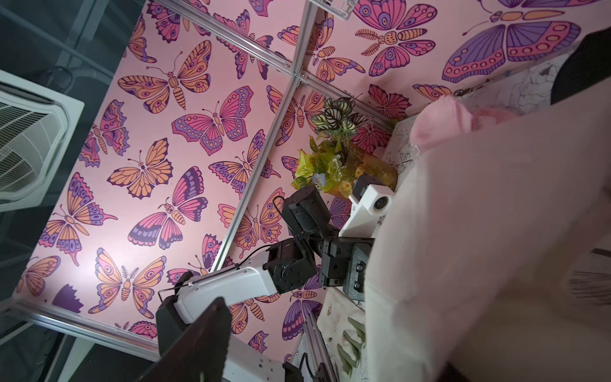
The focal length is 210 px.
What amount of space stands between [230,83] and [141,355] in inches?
35.80

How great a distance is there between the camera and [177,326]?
0.360 metres

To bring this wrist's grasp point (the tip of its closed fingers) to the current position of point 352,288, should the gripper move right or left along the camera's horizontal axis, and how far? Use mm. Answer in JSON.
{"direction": "right", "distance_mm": 65}

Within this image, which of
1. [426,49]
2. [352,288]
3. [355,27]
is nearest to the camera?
[352,288]

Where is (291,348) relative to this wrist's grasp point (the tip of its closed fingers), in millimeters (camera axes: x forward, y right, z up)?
(726, -32, -523)

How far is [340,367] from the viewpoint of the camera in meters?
0.517

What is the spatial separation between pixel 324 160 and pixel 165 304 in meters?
0.481

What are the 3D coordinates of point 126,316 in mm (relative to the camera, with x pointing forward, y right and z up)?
(731, -593, -410)

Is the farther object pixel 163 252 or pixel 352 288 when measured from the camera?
pixel 163 252

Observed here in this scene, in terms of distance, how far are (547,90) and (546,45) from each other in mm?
91

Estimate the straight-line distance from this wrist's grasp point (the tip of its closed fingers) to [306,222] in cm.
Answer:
24.8

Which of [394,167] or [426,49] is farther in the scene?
[394,167]

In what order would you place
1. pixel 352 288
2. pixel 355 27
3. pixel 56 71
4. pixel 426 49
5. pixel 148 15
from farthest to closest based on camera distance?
pixel 56 71, pixel 148 15, pixel 355 27, pixel 426 49, pixel 352 288

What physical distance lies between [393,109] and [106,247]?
106.2 centimetres

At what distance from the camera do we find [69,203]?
695 millimetres

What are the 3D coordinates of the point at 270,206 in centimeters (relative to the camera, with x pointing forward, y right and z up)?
(78.4, -10.9, -6.3)

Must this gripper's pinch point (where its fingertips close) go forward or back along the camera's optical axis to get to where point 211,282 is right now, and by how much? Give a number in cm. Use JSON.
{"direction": "forward", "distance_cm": 27.2}

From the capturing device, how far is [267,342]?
80.6 centimetres

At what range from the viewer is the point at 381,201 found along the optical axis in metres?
0.269

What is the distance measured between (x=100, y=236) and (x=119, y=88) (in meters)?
0.458

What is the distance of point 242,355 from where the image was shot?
46.5cm

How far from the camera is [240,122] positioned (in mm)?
759

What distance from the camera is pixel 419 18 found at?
414mm

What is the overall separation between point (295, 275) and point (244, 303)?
1.785 feet

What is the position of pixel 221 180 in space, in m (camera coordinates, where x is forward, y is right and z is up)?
(0.759, -0.277, 0.023)

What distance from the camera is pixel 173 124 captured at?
0.731m

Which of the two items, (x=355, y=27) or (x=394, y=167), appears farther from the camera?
(x=394, y=167)
